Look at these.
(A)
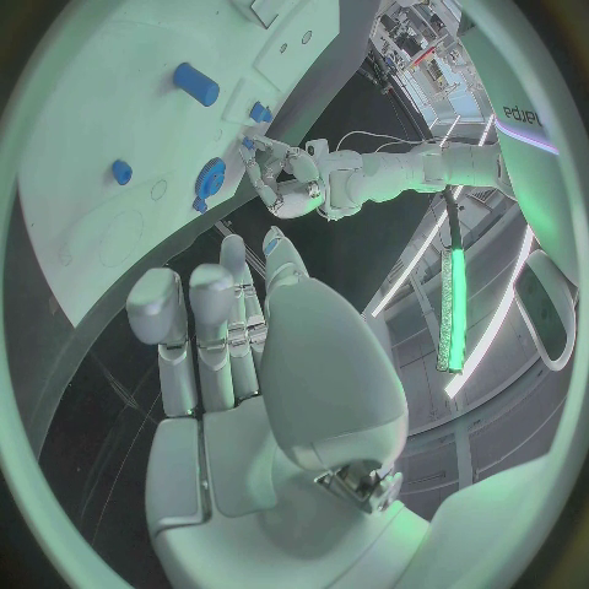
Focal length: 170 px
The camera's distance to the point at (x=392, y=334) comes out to 251 cm.
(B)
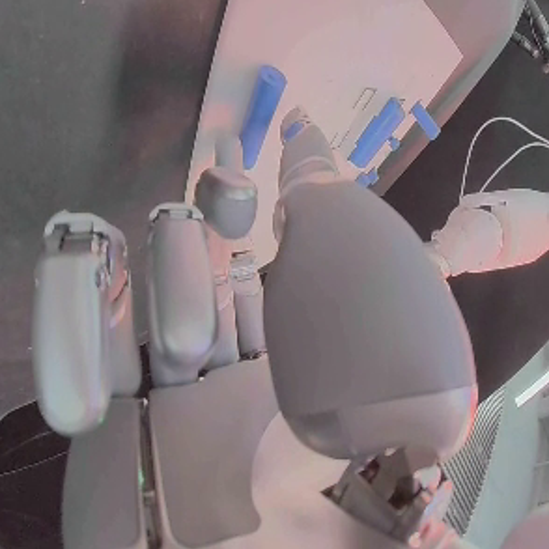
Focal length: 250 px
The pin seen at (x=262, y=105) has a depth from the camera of 10 cm.
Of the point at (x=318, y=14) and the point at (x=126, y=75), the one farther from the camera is the point at (x=318, y=14).
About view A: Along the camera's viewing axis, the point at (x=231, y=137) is 21 cm out.
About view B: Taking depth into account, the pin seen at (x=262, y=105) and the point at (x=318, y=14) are 5 cm apart.
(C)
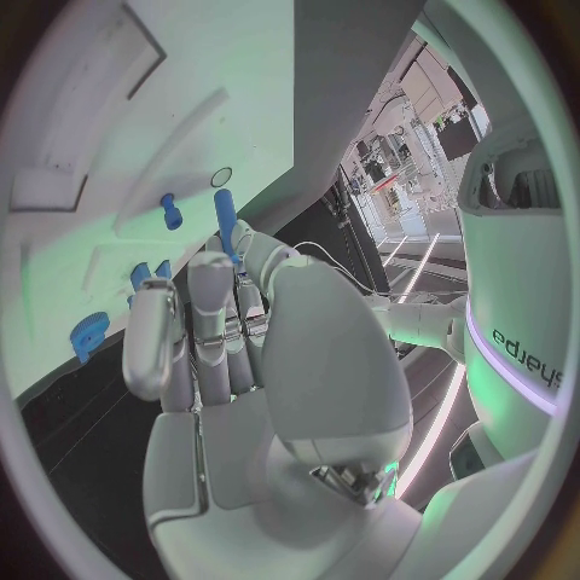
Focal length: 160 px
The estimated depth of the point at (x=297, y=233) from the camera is 67 cm.
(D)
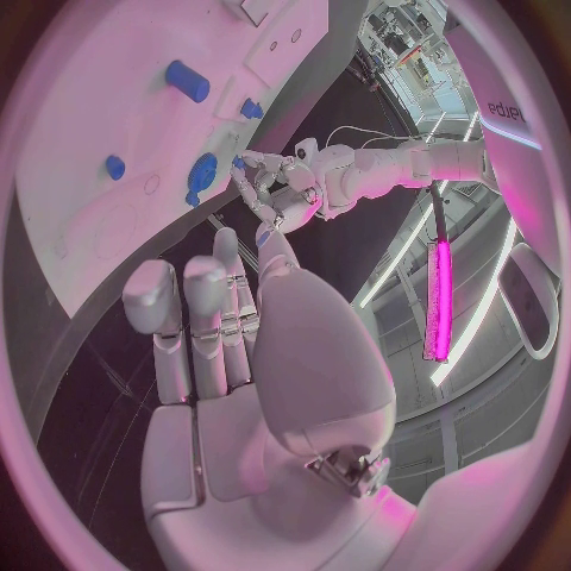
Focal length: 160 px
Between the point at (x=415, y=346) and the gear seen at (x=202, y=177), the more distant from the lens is the point at (x=415, y=346).
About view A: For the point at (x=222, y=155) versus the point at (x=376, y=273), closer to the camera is the point at (x=222, y=155).
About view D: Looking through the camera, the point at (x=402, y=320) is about 218 cm away.
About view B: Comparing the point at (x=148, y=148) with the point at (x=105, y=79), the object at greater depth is the point at (x=148, y=148).
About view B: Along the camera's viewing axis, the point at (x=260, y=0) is 7 cm out.
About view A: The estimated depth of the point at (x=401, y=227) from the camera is 101 cm.
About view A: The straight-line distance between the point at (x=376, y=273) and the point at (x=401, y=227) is 33 cm.
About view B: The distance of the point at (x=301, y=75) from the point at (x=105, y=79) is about 10 cm.
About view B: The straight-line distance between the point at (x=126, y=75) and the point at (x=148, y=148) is 4 cm.
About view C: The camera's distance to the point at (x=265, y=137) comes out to 13 cm.
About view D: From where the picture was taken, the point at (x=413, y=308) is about 196 cm away.
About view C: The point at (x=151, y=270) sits 16 cm from the camera.
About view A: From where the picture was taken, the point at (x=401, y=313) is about 254 cm away.
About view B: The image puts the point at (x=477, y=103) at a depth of 53 cm.
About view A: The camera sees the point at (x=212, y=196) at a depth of 31 cm.
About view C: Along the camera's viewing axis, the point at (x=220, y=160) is 11 cm out.
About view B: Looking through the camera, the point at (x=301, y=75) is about 12 cm away.
